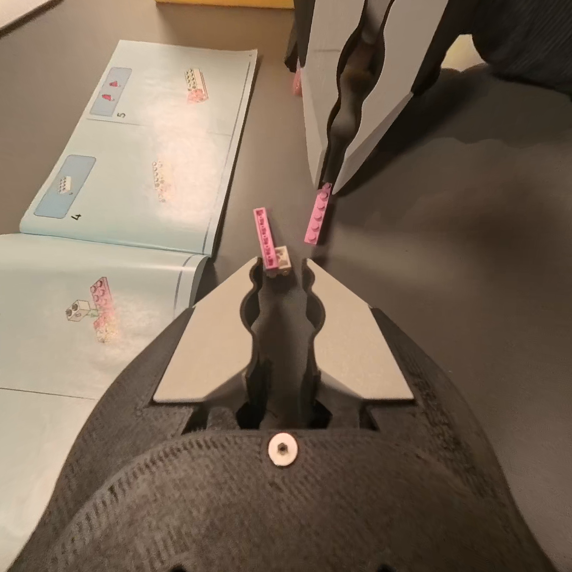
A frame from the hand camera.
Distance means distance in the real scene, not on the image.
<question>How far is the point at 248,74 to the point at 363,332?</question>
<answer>Estimated: 23.9 cm.</answer>
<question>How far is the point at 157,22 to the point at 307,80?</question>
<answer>Estimated: 20.8 cm.</answer>
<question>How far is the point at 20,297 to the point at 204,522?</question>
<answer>Estimated: 15.7 cm.</answer>
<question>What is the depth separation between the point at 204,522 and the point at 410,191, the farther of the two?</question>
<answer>About 13.6 cm.</answer>
